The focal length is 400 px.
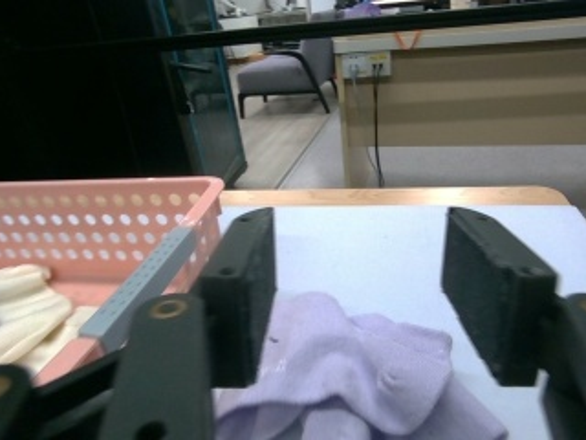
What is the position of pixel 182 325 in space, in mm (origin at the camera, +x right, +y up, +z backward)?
(-18, -17, -66)

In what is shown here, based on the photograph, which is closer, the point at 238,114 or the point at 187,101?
the point at 187,101

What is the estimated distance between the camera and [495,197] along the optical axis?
395 mm

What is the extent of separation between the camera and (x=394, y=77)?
4.308ft

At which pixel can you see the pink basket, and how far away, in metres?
(79, 220), 0.311 metres

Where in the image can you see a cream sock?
(6,310)

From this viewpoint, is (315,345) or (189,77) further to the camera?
(189,77)

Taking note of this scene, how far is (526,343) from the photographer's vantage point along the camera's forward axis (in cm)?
7.2

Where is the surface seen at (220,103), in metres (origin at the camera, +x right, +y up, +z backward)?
(-0.318, 0.521, -1.816)

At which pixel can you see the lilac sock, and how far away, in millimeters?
[372, 376], 178 millimeters

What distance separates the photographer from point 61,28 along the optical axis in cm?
123.6

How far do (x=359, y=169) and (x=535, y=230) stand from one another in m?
1.304

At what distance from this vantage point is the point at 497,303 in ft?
0.245

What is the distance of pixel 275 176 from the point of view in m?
2.137

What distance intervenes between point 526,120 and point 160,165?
1294 mm

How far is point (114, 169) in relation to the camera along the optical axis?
4.801ft

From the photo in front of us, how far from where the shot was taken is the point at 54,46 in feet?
3.989

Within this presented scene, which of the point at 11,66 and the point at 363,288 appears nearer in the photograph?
the point at 363,288

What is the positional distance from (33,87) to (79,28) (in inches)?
9.36

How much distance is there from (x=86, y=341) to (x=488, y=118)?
1.417 m
